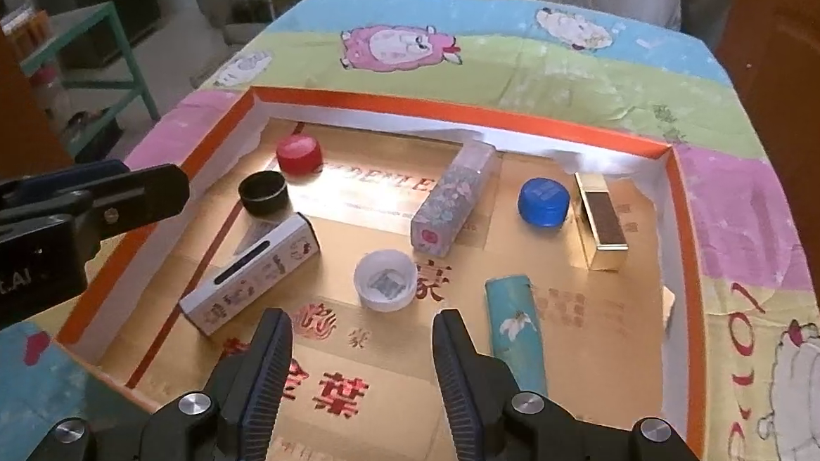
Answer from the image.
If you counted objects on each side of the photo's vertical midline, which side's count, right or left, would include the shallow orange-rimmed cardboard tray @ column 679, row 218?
right
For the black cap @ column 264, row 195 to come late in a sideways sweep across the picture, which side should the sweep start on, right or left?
right
